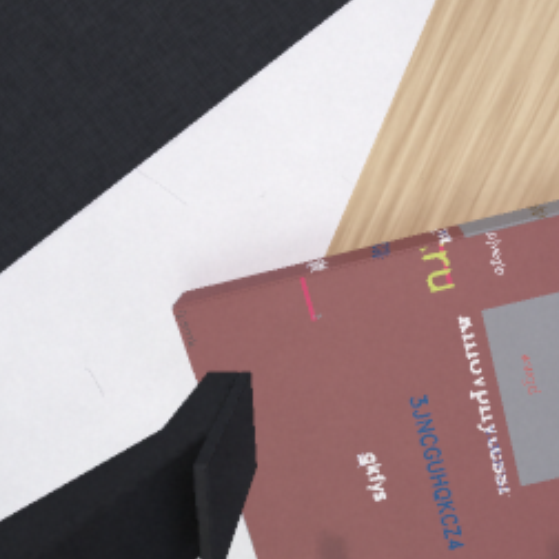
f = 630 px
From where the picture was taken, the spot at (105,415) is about 28 cm away.
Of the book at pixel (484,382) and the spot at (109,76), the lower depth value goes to the book at pixel (484,382).
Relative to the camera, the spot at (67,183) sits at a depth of 123 cm.
